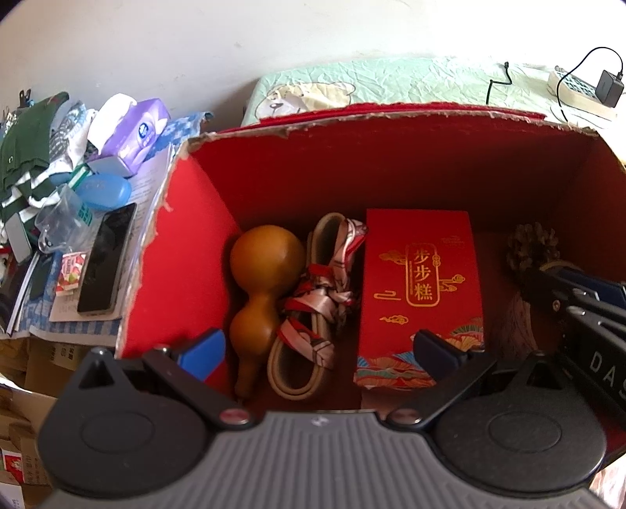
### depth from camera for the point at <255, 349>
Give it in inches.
approximately 7.4 in

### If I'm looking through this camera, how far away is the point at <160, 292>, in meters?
approximately 0.131 m

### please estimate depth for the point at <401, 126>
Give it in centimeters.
approximately 15.0 cm

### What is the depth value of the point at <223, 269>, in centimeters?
approximately 20.7 cm

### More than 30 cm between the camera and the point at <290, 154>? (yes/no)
no

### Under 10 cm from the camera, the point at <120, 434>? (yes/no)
yes

